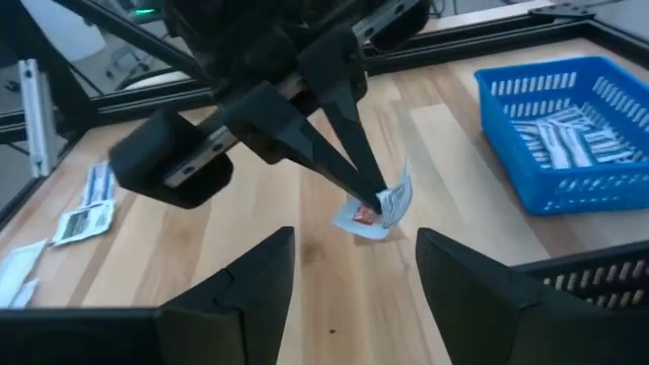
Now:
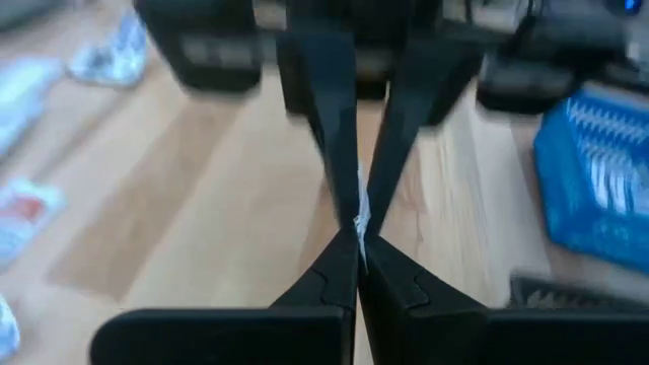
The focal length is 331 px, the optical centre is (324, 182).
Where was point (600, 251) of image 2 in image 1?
[580, 208]
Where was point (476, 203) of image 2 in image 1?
[449, 209]
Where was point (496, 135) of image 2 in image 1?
[447, 135]
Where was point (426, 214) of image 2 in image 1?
[406, 240]
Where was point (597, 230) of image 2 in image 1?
[563, 192]
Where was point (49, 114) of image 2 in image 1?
[42, 289]
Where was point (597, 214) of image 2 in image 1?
[552, 179]
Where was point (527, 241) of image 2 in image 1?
[510, 226]
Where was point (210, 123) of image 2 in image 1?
[186, 237]
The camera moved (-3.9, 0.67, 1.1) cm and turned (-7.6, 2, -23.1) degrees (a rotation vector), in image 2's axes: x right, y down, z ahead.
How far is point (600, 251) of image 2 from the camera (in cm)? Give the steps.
Same point in image 1: (580, 208)
Lens distortion: small
Corrected for the turn = (580, 208) rotated by (7.6, -2, 23.1) degrees = (537, 257)
Shift in x = 537 − 600 = -63 px
Pixels from centre = 537 − 324 = 213 px
Depth = (focal length × move right − pixels from centre × move ahead) ÷ shift = (331 × (-3.9) − 213 × 1.1) ÷ (-63) = (-1290.9 − 234.3) ÷ (-63) = -1525.2 ÷ (-63) = 24.2 cm
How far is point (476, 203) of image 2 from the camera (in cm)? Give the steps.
Same point in image 1: (449, 209)
Lens distortion: small
Corrected for the turn = (449, 209) rotated by (7.6, -2, 23.1) degrees = (423, 210)
Shift in x = 423 − 476 = -53 px
Pixels from centre = 423 − 324 = 99 px
Depth = (focal length × move right − pixels from centre × move ahead) ÷ shift = (331 × (-3.9) − 99 × 1.1) ÷ (-53) = (-1290.9 − 108.9) ÷ (-53) = -1399.8 ÷ (-53) = 26.4 cm
